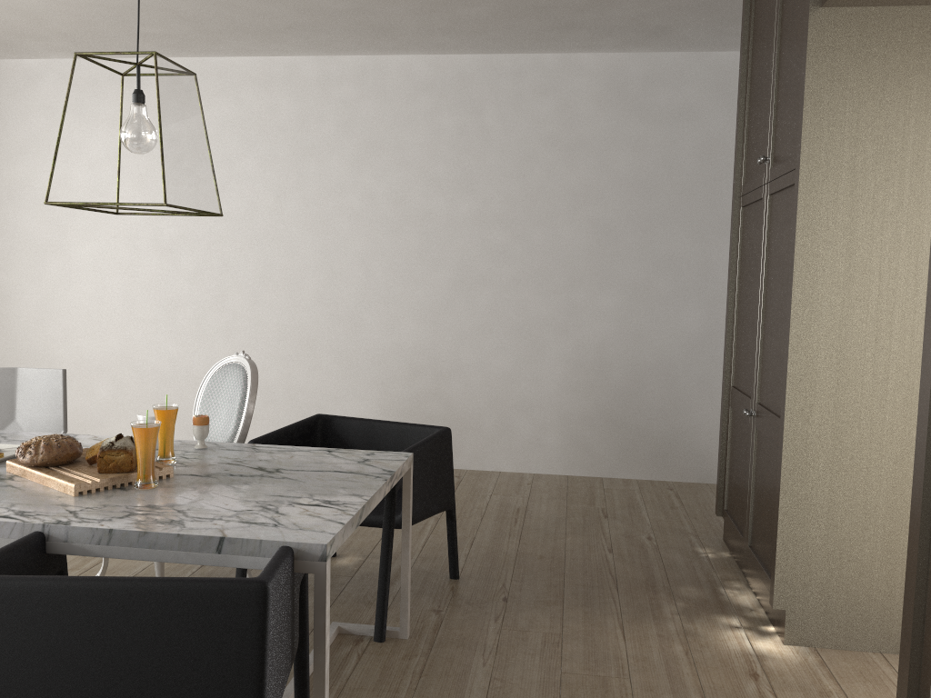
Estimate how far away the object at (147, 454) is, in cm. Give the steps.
Opposite edges: (147, 410), (147, 488)
Real size: about 19.2 cm
Size in pixels = 488 - 410 = 78 px
Focal length: about 810 px
Distance = focal length * real size / size in pixels = 810 * 19.2 / 78 = 199.4 cm
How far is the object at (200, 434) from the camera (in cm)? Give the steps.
Opposite edges: (200, 414), (200, 449)
Real size: about 10.4 cm
Size in pixels = 449 - 414 = 35 px
Distance = focal length * real size / size in pixels = 810 * 10.4 / 35 = 240.7 cm
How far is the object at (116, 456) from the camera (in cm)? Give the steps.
Opposite edges: (118, 434), (118, 473)
Real size: about 9.9 cm
Size in pixels = 473 - 434 = 39 px
Distance = focal length * real size / size in pixels = 810 * 9.9 / 39 = 205.6 cm
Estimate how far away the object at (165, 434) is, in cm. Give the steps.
Opposite edges: (165, 404), (165, 463)
Real size: about 16.3 cm
Size in pixels = 463 - 404 = 59 px
Distance = focal length * real size / size in pixels = 810 * 16.3 / 59 = 223.8 cm
